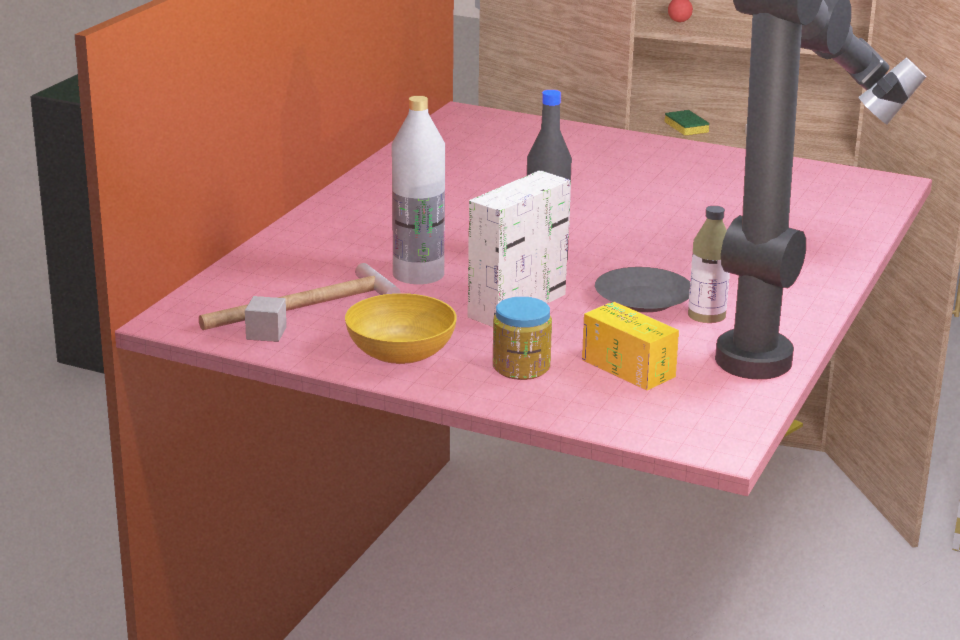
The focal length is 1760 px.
| the spot at (630, 311) or the spot at (63, 538) in front | the spot at (630, 311) |
| the spot at (701, 250) observed depth | 2.78 m |
| deeper of the box located at (630, 345) and the spot at (356, 461) | the spot at (356, 461) |
| distance camera to the bottle located at (418, 198) | 2.88 m |
| farther target (the bowl located at (400, 326), the spot at (302, 578)) | the spot at (302, 578) |
| the spot at (776, 331) range from camera | 2.66 m |
| the spot at (675, 364) depth from viewpoint | 2.65 m |
